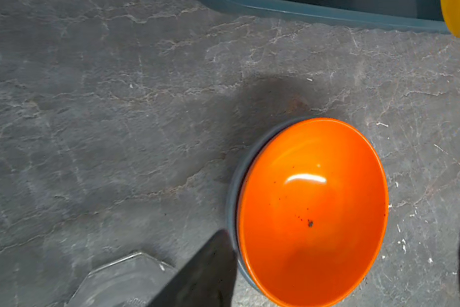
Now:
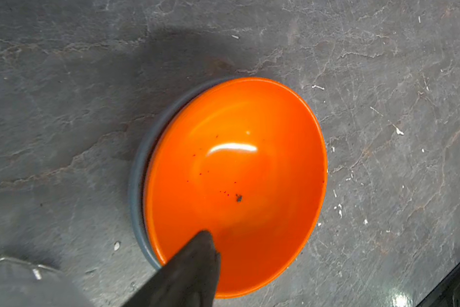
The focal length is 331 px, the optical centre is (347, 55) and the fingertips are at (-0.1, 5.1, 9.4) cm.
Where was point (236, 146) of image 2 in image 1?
[309, 177]
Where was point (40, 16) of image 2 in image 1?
[170, 68]
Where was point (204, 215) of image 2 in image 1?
[282, 235]
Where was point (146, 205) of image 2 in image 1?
[239, 222]
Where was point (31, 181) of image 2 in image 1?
[159, 194]
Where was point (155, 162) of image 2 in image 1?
[246, 186]
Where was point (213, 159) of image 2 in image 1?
[290, 187]
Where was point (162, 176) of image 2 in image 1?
[250, 198]
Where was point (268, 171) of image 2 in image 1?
[334, 201]
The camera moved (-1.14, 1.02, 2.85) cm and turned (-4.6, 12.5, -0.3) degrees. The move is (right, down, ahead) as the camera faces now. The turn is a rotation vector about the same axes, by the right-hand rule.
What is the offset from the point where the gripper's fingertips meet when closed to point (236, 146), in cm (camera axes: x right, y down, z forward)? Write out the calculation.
Match in image 1: (309, 177)
Lens distortion: small
With the camera's turn undone = (309, 177) rotated by (4.6, -12.5, 0.3) degrees = (234, 152)
Shift in y = 152 - 146 = 6 px, too small to triangulate
Depth by eye ≈ 23.6 cm
Right of the camera ≈ -7.9 cm
Down from the camera ≈ 6.0 cm
From the fingertips = (right, down, depth) - fingertips = (-7.9, 6.0, 23.6) - (-0.1, 5.1, 9.4) = (-7.8, 0.9, 14.2) cm
If I closed now, would that point be between the fingertips? no
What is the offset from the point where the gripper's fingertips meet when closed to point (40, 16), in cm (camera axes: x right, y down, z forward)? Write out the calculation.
Match in image 1: (170, 68)
Lens distortion: small, but non-square pixels can throw off triangulation
Depth by eye ≈ 18.1 cm
Right of the camera = (x - centre x) * depth / focal length = (40 - 347) * 18.1 / 331 = -16.8 cm
Down from the camera = (y - centre y) * depth / focal length = (16 - 55) * 18.1 / 331 = -2.1 cm
From the fingertips = (right, down, depth) - fingertips = (-16.8, -2.1, 18.1) - (-0.1, 5.1, 9.4) = (-16.7, -7.2, 8.7) cm
If I closed now, would that point be between the fingertips? no
